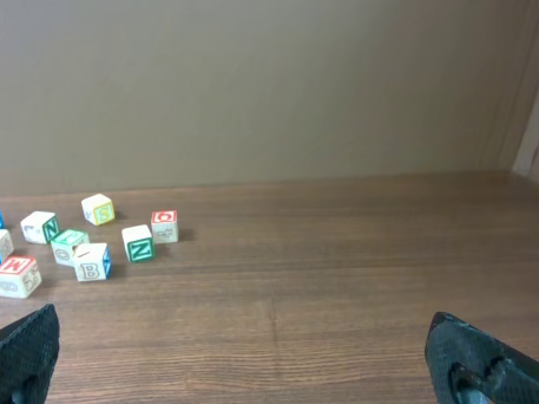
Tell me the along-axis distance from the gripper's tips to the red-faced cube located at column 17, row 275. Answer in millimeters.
Roughly 237 millimeters

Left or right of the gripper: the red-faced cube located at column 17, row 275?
Left

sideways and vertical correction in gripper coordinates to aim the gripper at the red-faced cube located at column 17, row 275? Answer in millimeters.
Left 228 millimeters; down 165 millimeters

